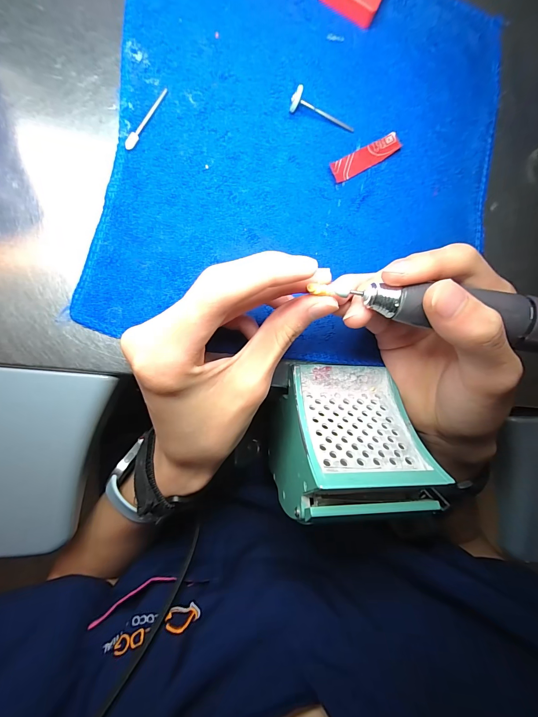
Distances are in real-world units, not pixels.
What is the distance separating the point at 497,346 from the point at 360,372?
0.307 feet

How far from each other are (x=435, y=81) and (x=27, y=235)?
304mm

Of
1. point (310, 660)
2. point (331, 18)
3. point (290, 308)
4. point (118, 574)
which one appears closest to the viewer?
point (290, 308)

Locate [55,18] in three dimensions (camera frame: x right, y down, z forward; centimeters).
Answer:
(-13.4, -21.3, 19.0)

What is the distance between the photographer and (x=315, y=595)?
220mm

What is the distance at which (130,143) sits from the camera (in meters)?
0.194

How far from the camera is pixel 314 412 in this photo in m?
0.205

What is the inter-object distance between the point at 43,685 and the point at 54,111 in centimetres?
35.9

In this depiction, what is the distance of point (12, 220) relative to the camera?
0.190 metres

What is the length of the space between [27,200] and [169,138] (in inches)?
3.87

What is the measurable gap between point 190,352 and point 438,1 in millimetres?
314

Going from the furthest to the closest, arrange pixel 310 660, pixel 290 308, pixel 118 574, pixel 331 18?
pixel 118 574 > pixel 331 18 > pixel 310 660 > pixel 290 308

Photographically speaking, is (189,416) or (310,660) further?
(310,660)

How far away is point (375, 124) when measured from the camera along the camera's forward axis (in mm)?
222

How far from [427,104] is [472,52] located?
0.055 meters

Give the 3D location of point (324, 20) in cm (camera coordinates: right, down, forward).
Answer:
(3.9, -23.6, 21.5)

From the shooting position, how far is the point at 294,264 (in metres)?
0.135

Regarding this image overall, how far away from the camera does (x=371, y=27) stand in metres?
0.220

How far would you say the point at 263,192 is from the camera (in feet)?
0.697

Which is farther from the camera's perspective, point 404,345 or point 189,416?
point 404,345

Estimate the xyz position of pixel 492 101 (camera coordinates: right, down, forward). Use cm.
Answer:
(16.8, -19.3, 23.5)

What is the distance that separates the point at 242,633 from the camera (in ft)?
0.637
